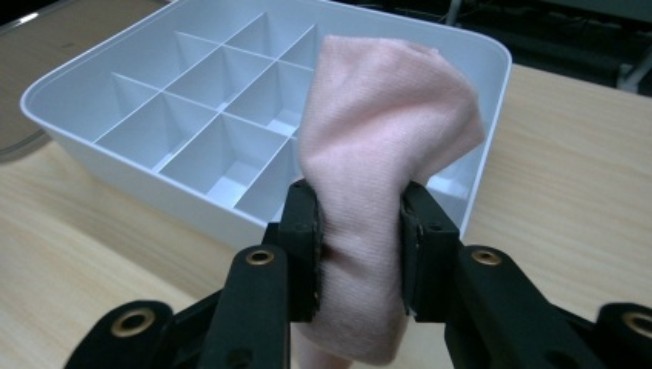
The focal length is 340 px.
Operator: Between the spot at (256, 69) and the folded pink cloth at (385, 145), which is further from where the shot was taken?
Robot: the spot at (256, 69)
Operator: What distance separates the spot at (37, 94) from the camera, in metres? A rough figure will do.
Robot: 0.24 m
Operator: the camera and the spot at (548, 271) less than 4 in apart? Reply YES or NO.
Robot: NO
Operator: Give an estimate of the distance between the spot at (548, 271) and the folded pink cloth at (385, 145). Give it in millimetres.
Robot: 222 mm
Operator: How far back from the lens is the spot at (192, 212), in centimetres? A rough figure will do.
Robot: 21 cm
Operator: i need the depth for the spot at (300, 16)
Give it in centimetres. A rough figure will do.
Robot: 35 cm
